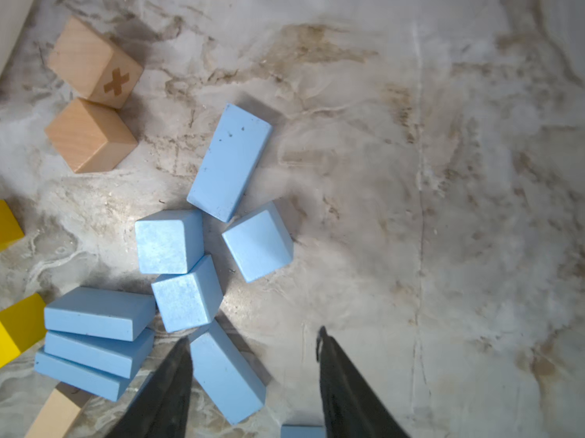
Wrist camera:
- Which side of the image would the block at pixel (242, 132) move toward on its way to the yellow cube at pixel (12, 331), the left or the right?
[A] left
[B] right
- [A] left
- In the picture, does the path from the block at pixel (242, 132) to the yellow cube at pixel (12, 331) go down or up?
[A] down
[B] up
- [A] down
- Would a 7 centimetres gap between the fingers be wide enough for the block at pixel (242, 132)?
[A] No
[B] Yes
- [B] Yes
